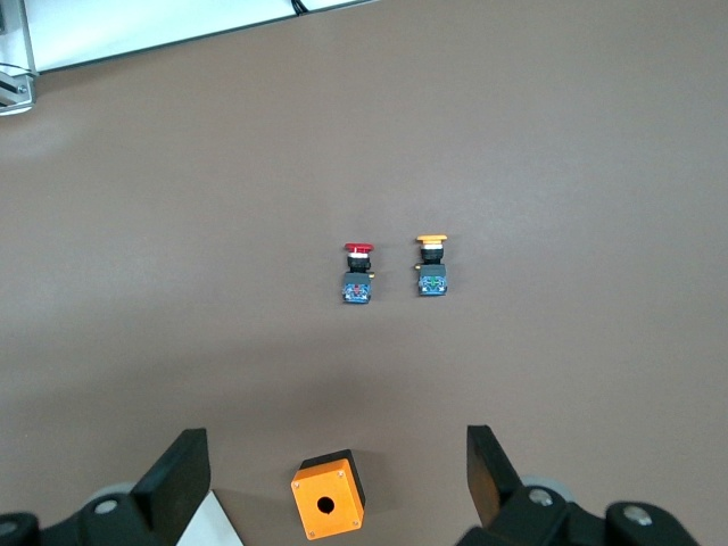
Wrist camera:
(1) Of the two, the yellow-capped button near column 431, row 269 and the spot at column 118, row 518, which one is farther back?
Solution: The yellow-capped button near column 431, row 269.
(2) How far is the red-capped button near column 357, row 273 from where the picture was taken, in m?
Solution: 0.57 meters.
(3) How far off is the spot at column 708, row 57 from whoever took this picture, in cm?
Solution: 55 centimeters.
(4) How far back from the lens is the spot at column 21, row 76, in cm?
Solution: 64 centimeters.
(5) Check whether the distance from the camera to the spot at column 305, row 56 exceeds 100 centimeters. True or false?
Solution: False.
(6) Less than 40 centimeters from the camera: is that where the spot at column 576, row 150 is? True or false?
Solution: False.
